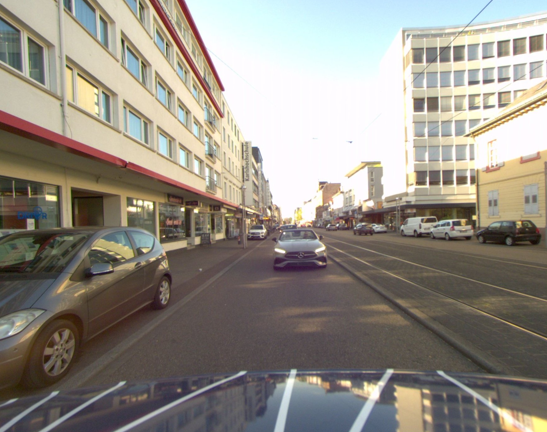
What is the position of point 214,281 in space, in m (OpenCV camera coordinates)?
(-1.74, 2.01, 8.74)

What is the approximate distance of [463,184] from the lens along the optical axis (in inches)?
1396

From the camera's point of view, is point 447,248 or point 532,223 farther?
point 532,223

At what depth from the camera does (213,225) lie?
87.2 feet

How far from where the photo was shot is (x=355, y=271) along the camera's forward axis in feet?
29.5

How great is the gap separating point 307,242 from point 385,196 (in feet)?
132

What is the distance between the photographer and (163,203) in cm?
1555

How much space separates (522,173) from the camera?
61.6 ft

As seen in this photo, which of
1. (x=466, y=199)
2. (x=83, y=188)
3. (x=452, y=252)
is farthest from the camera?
(x=466, y=199)

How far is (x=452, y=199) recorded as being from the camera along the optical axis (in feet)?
117

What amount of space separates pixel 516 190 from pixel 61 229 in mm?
26029

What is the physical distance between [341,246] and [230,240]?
14963mm

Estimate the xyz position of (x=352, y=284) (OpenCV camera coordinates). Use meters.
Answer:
(2.18, 1.87, 7.58)

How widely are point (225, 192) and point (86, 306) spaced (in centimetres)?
2782

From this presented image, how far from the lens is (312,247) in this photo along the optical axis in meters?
9.62

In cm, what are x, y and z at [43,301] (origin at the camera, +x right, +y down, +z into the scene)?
(-231, 87, 305)

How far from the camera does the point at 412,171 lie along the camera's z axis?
120 feet

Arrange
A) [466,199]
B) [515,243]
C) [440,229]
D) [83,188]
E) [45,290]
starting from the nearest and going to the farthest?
[45,290] → [83,188] → [515,243] → [440,229] → [466,199]

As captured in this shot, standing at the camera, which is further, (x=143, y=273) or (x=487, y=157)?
(x=487, y=157)

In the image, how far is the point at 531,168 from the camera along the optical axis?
18049 millimetres

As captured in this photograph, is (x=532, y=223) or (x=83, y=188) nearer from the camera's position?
(x=83, y=188)

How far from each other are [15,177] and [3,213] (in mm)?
2787

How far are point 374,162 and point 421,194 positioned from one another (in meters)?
26.5
